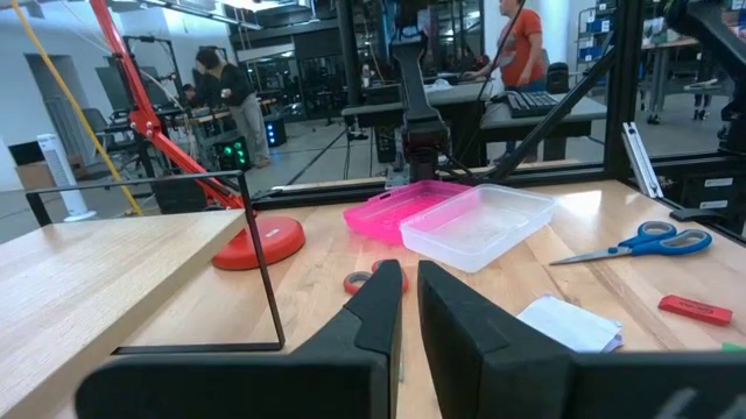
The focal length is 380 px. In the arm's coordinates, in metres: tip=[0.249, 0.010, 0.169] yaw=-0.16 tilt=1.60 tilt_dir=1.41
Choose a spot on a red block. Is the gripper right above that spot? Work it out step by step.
Red block: at (713, 314)
Spot straight below the gripper: below the image
Offset right in the image ~ 0.264 m
Offset up in the image ~ 0.184 m
Image right, in the arm's axes = (cos(yaw), sin(yaw)) = (cos(-0.16), sin(-0.16)) = (0.987, -0.159)
Image up, in the arm's axes = (-sin(yaw), cos(yaw)) = (0.159, 0.987)
Move = offset right * image right + offset up * image up = 0.264 * (0.987, -0.159) + 0.184 * (0.159, 0.987) = (0.290, 0.140) m
Goal = tip + move = (0.249, 0.010) + (0.290, 0.140) = (0.539, 0.150) m
Distance to move = sqrt(0.290**2 + 0.140**2) = 0.322 m
Lined up (within 0.02 m)? 0.322 >= 0.02, so no
